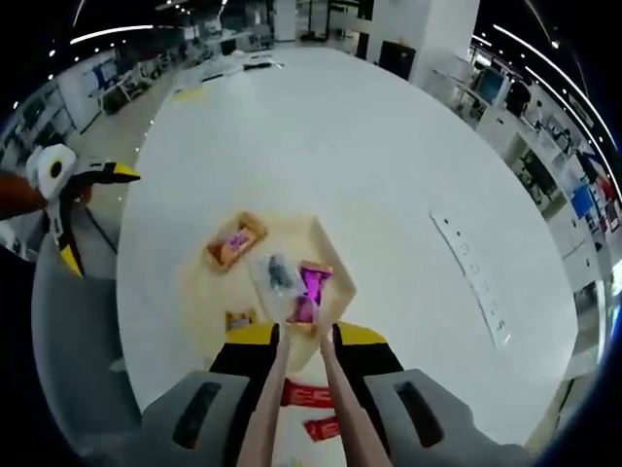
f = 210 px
Tell me which of the food wrappers near (307, 394) and pixel (213, 230) is more distant from the lens. pixel (213, 230)
Need depth of pixel (207, 172) from the camera. ~36.3 centimetres
If you measured from the camera, would pixel (431, 302) or pixel (197, 119) be closer? pixel (431, 302)
Tell me how far into the scene pixel (176, 206) sits, measured from the camera. ~32.0 centimetres
How far back from the lens is pixel (416, 307)? ~24.8 centimetres
Distance of pixel (195, 291) from the lens? ~25.0 centimetres
What is the distance between the food wrappers near (307, 394) and pixel (213, 230), measured point to point? ~26.6 centimetres
What's the as-the-crow-flies distance from pixel (176, 206) to pixel (207, 172)? ~9.3 centimetres
